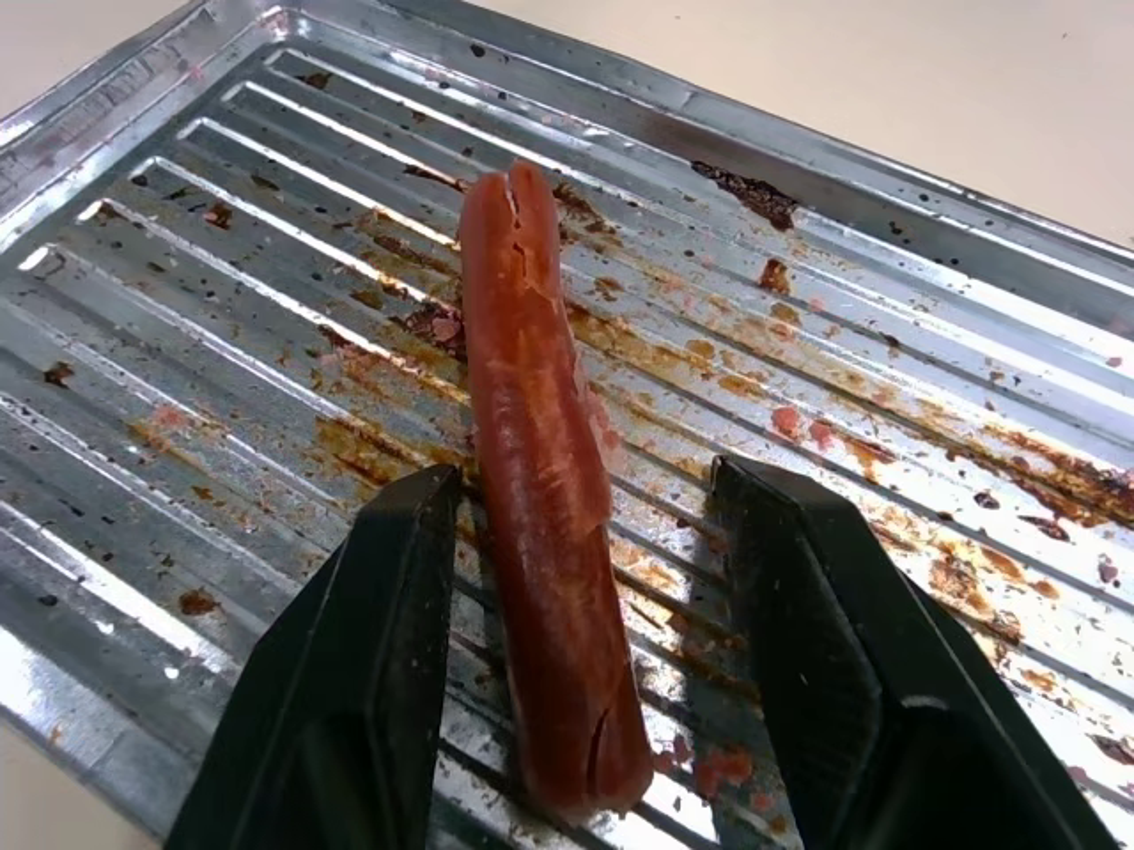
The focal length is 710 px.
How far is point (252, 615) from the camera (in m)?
0.10
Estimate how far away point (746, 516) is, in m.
0.09
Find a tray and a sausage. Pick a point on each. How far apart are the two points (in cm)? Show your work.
Tray: pixel (231, 202), depth: about 13.3 cm
Sausage: pixel (537, 420), depth: about 9.4 cm
Offset across the image: about 7.2 cm
Depth offset = 13.3 - 9.4 = 3.9 cm
Straight-line distance = sqrt(offset across the image^2 + depth offset^2) = sqrt(7.2^2 + 3.9^2) = 8.2 cm
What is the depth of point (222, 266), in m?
0.13
